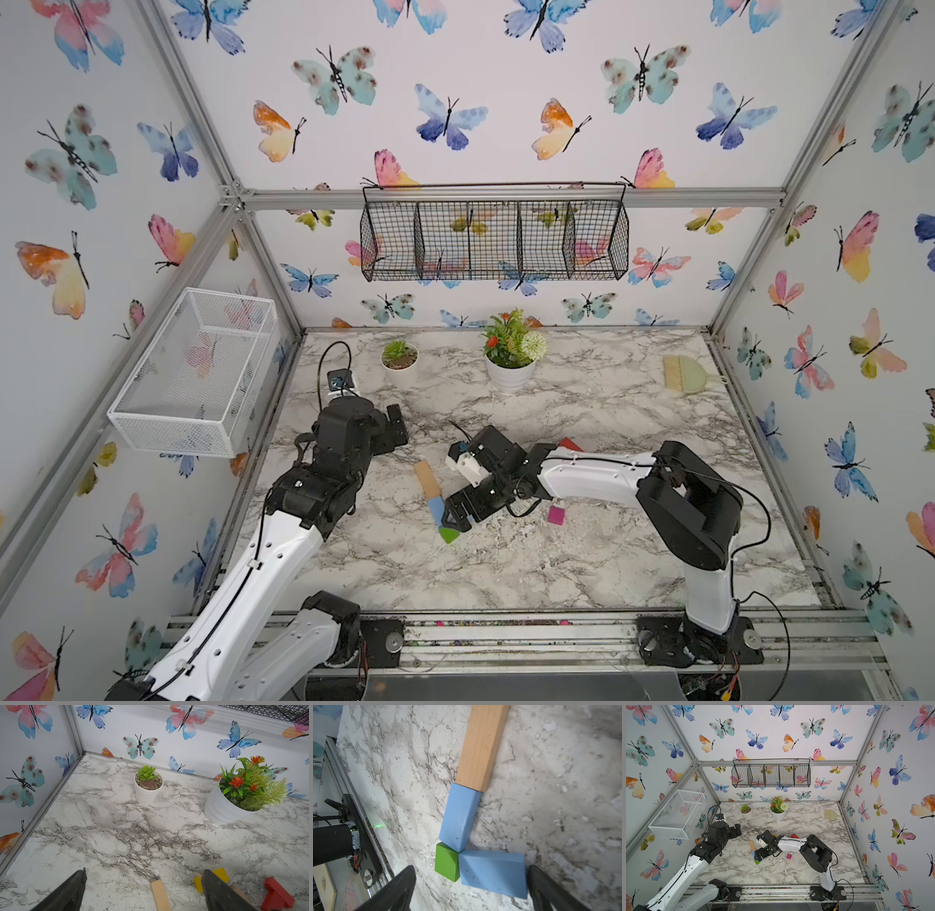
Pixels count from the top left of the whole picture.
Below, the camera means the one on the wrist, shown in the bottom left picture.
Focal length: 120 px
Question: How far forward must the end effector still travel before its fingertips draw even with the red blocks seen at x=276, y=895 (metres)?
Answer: 0.117 m

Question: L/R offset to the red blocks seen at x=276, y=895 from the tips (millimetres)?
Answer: right: 356 mm

